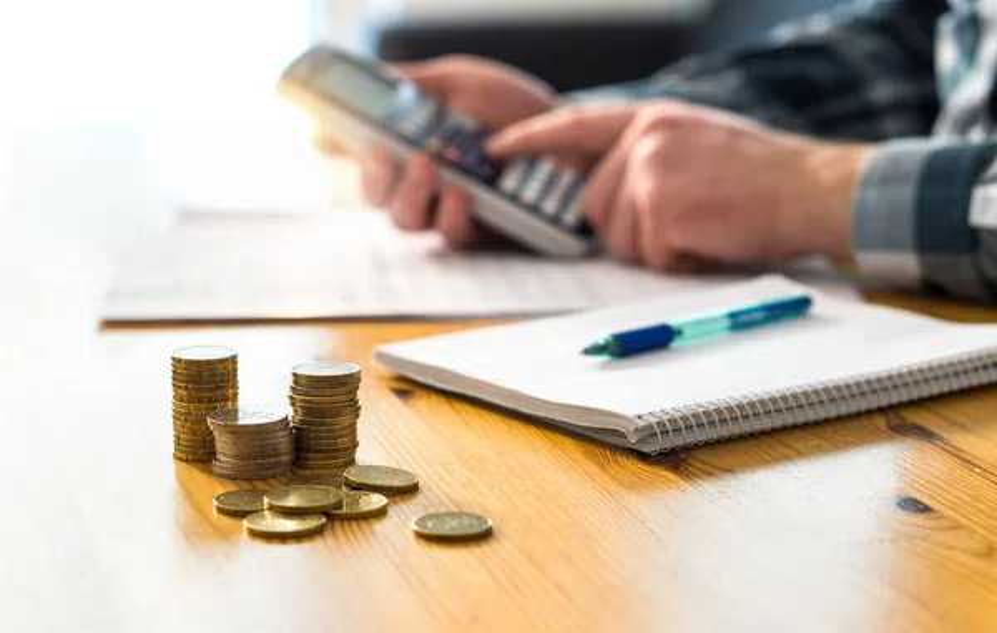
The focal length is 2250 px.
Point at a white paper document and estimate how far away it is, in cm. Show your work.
Position in the image: (351, 274)
Opposite edges: (117, 269), (730, 279)
Size in the image = sqrt((730 - 117)^2 + (279 - 269)^2) = 613 px
Physical size: about 27.9 cm
Depth = focal length * physical size / size in the image = 2250 * 27.9 / 613 = 102.4 cm
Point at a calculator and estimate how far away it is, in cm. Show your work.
Position in the image: (447, 142)
Opposite edges: (294, 62), (590, 238)
Size in the image = sqrt((590 - 294)^2 + (238 - 62)^2) = 344 px
Physical size: about 16.9 cm
Depth = focal length * physical size / size in the image = 2250 * 16.9 / 344 = 110.5 cm
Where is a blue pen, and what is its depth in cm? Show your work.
Position in the image: (698, 328)
Opposite edges: (582, 353), (811, 303)
Size in the image = sqrt((811 - 582)^2 + (353 - 303)^2) = 234 px
Physical size: about 8.7 cm
Depth = focal length * physical size / size in the image = 2250 * 8.7 / 234 = 83.7 cm
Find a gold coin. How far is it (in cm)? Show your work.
Position in the image: (283, 525)
Opposite edges: (243, 524), (324, 525)
Size in the image = sqrt((324 - 243)^2 + (525 - 524)^2) = 81 px
Physical size: about 2.4 cm
Depth = focal length * physical size / size in the image = 2250 * 2.4 / 81 = 66.7 cm
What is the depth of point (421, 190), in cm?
110.0
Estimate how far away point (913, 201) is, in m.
0.990
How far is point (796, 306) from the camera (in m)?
0.871
